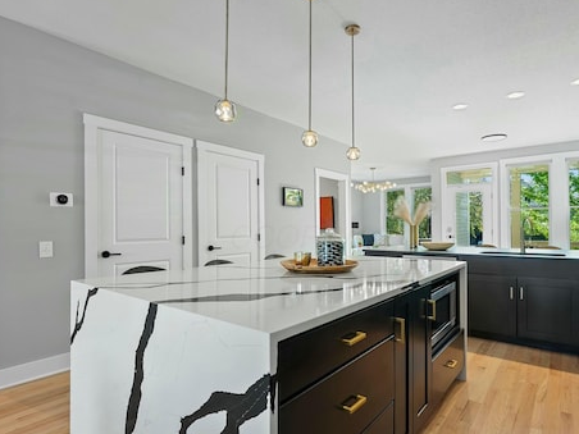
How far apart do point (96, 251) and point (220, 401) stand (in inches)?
103

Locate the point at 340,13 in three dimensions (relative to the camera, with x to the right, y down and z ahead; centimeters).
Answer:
(37, -143, 261)

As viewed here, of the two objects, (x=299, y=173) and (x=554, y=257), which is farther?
(x=299, y=173)

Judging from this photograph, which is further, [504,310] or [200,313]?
[504,310]

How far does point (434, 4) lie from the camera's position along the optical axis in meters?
2.46

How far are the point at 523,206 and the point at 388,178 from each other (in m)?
4.58

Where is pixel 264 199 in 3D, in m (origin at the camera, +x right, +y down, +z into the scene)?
(-0.31, -0.22, 4.73)

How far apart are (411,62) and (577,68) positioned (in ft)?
5.27

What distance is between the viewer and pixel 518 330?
3.25 m

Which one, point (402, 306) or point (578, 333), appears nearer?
point (402, 306)

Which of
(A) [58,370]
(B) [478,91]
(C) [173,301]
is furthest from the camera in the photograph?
(B) [478,91]

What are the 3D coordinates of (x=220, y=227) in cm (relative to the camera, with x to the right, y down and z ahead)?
(-76, 13, 415)

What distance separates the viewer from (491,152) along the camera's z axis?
6872mm

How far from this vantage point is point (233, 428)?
921mm

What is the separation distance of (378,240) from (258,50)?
771 cm

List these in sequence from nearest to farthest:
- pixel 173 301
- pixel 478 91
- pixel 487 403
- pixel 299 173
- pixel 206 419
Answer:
pixel 206 419
pixel 173 301
pixel 487 403
pixel 478 91
pixel 299 173

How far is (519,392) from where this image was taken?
231cm

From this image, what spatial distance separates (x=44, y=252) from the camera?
9.48ft

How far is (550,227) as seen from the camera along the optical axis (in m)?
6.26

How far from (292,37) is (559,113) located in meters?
3.91

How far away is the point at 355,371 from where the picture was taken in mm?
1205

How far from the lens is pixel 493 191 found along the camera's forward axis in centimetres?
686

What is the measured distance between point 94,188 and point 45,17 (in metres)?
1.26
